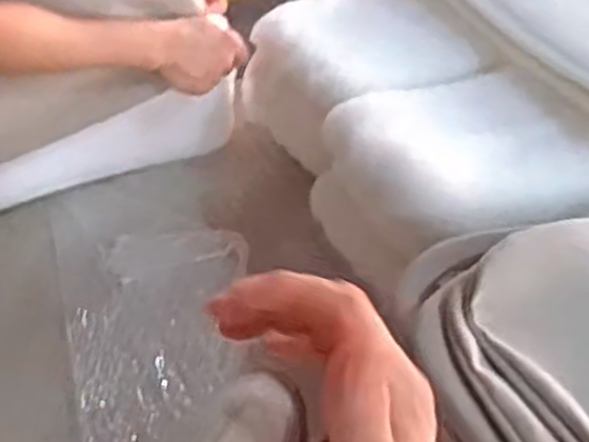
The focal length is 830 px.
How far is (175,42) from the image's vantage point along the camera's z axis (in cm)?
95.9

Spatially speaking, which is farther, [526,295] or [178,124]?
[178,124]

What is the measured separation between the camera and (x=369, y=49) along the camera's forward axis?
1.04 meters

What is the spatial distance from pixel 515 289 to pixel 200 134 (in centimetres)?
52.2

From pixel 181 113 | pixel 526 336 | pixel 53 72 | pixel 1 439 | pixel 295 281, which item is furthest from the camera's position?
pixel 181 113

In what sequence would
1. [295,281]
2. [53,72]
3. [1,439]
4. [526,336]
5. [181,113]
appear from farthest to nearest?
[181,113]
[53,72]
[1,439]
[526,336]
[295,281]

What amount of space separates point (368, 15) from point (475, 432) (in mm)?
622

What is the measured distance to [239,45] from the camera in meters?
1.02

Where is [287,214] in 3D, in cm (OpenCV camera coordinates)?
(-1.1, -0.9, 108.6)

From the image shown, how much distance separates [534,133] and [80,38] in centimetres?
50.0

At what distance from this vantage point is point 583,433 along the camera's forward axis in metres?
0.64

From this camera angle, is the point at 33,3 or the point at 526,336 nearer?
the point at 526,336

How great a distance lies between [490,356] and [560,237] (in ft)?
0.48

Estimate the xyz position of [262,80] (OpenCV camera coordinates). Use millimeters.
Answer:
(-43, -182, 1066)

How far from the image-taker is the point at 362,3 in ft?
3.69

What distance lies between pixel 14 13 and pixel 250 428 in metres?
0.64

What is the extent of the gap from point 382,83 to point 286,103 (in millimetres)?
122

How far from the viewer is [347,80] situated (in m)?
0.97

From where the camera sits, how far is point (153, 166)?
1.11 meters

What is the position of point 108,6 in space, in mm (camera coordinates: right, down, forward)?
(-219, -253, 949)

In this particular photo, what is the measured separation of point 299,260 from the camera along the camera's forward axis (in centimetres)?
103.0

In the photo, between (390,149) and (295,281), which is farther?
(390,149)

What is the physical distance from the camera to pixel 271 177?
1.13 meters
